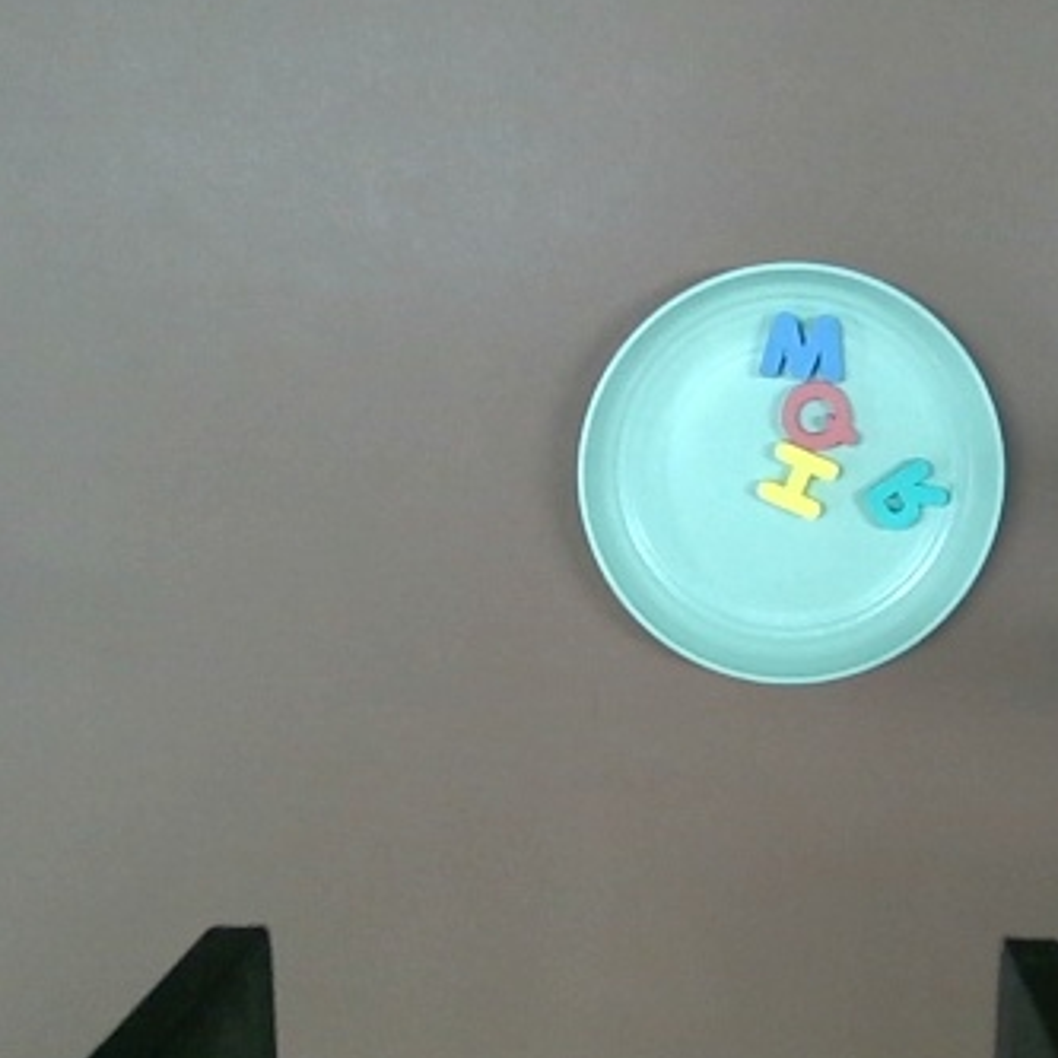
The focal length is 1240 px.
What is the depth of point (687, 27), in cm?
56.4
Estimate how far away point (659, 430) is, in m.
0.596
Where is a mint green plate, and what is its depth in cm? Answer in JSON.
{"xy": [757, 592], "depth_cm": 61.1}
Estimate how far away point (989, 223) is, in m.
0.577
